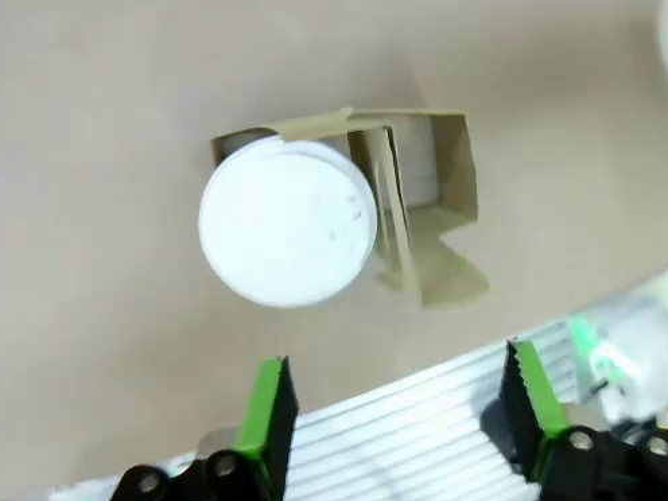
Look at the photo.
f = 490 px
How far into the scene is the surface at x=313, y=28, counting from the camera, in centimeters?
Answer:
38.4 centimeters
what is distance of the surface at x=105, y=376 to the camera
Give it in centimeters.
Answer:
43.4 centimeters
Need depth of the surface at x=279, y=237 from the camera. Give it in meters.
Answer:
0.239 meters
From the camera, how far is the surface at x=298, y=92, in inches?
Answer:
15.6 inches
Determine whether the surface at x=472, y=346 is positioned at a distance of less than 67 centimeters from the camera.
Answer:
Yes
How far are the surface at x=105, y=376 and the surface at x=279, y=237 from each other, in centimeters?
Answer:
30.6 centimeters
